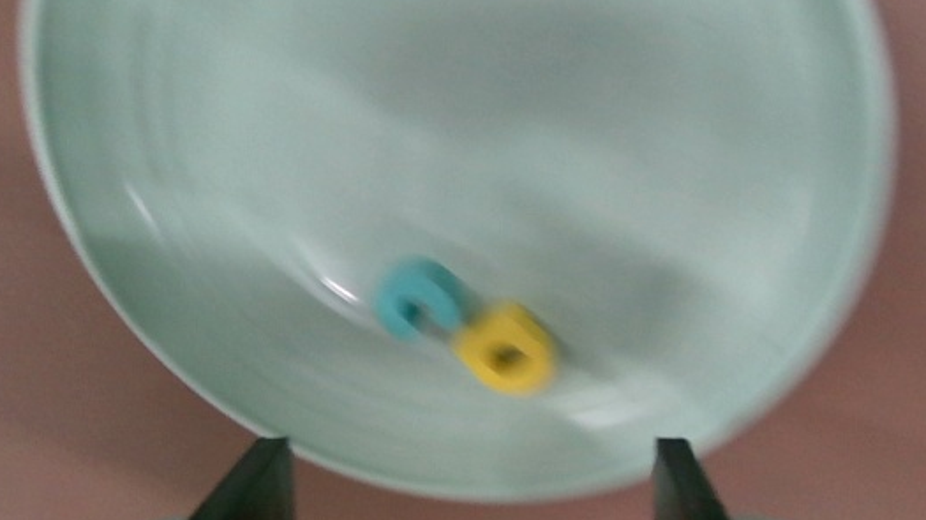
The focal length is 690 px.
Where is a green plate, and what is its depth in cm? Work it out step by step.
Pixel: (457, 14)
Opposite edges: (32, 135), (891, 135)
Span in the image = 891 − 32 = 859 px
Real span ≈ 19.4 cm
Depth = focal length × real span / span in the image = 690 × 19.4 / 859 = 15.6 cm
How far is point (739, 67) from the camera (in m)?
0.158
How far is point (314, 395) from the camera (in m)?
0.207
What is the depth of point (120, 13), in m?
0.161
